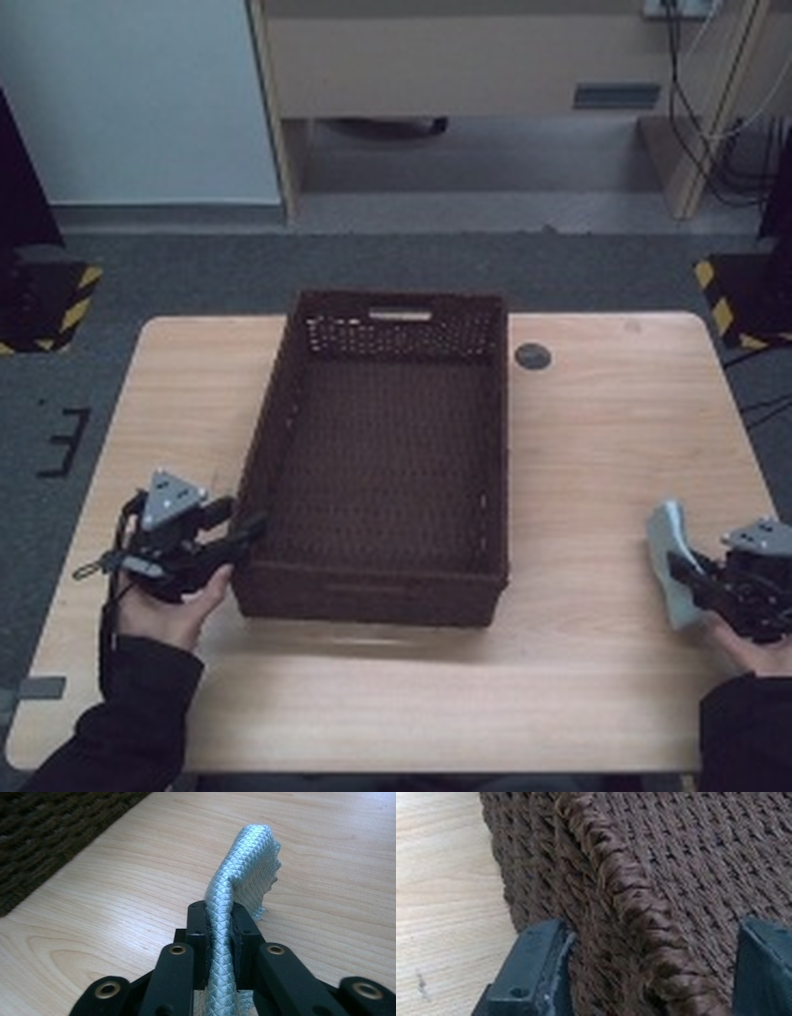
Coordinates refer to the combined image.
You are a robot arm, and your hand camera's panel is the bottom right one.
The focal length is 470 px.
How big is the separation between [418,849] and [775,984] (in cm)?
23.8

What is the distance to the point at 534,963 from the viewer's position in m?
0.085

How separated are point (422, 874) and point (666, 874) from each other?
0.134 m

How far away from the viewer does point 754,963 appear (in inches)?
3.63

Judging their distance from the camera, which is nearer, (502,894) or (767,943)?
(767,943)

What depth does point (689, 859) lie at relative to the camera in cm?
26.3

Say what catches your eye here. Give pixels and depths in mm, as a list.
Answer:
- wicker basket [633, 887]: 85 mm

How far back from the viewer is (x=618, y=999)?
3.75 inches

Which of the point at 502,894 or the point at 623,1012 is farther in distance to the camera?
the point at 502,894

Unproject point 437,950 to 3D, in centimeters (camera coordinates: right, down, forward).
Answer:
(-7.6, 2.3, 22.8)

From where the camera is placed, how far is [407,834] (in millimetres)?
282

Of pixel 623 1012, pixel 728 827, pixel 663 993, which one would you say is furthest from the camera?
pixel 728 827

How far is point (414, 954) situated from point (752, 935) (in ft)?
0.586

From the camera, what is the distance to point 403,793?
309 mm

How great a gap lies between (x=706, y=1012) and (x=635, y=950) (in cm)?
1.8

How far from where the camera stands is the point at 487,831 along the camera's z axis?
0.289 metres

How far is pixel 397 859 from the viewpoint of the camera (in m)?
0.268

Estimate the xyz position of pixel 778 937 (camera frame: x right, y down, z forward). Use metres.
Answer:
(0.036, 0.007, 0.091)
